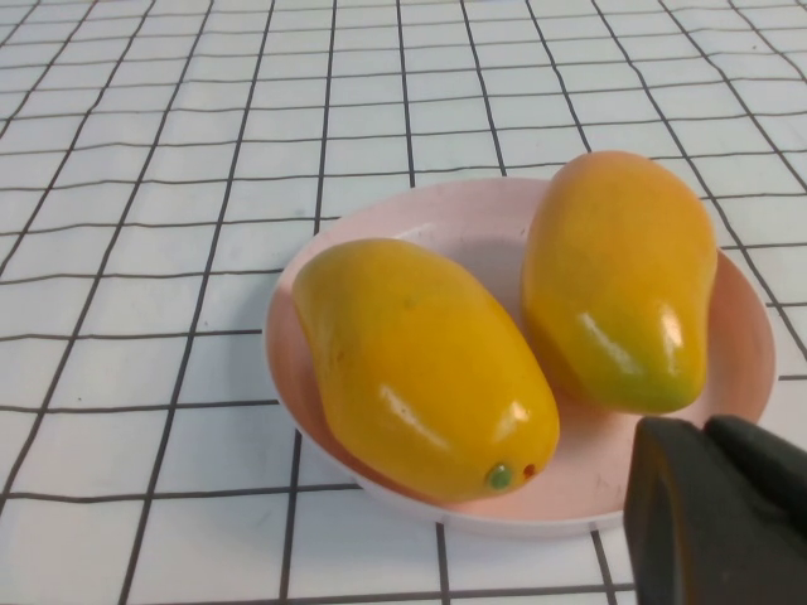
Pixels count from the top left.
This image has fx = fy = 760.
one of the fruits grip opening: 2.5 inches
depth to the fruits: 8.5 inches
